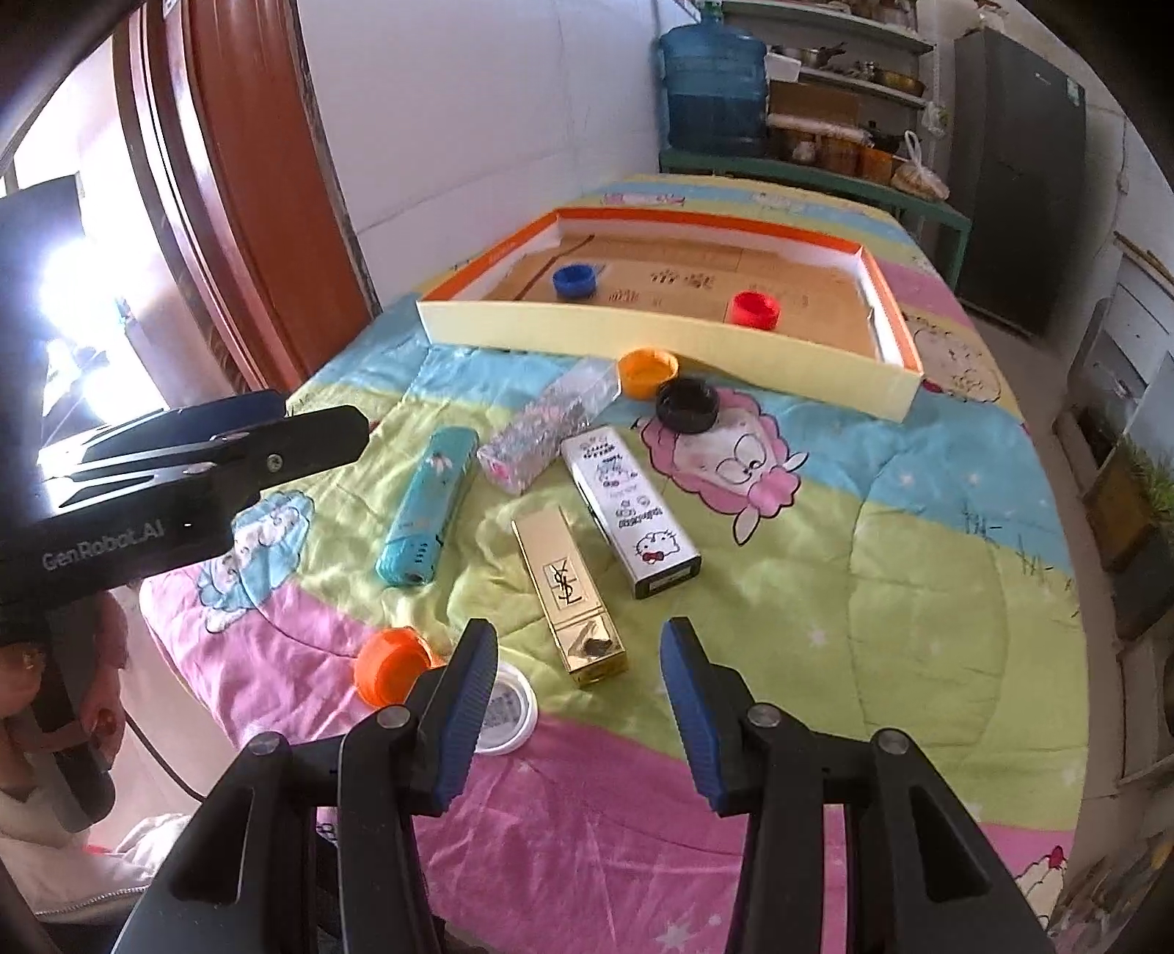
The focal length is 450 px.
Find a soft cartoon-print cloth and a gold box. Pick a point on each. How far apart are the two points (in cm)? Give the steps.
Soft cartoon-print cloth: at (886, 574), depth ≈ 14.6 cm
Gold box: at (588, 643), depth ≈ 12.8 cm
Gap across the image ≈ 11.7 cm
Depth gap = 14.6 - 12.8 = 1.8 cm
Distance = √(gap across the image² + depth gap²) = √(11.7² + 1.8²) = 11.8 cm
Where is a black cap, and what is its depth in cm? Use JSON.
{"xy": [687, 402], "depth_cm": 20.6}
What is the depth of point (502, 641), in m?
0.150
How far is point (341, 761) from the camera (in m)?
0.061
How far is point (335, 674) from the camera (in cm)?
14.4
